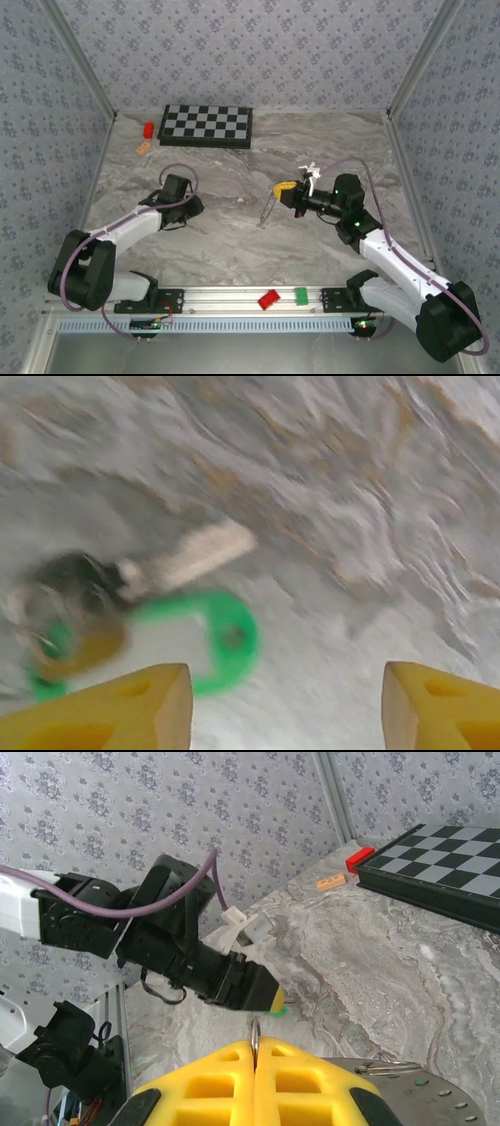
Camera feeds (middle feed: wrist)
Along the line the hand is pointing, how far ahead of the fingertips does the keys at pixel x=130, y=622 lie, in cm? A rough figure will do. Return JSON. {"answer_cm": 2}
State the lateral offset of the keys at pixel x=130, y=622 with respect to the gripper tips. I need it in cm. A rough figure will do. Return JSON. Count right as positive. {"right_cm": -3}
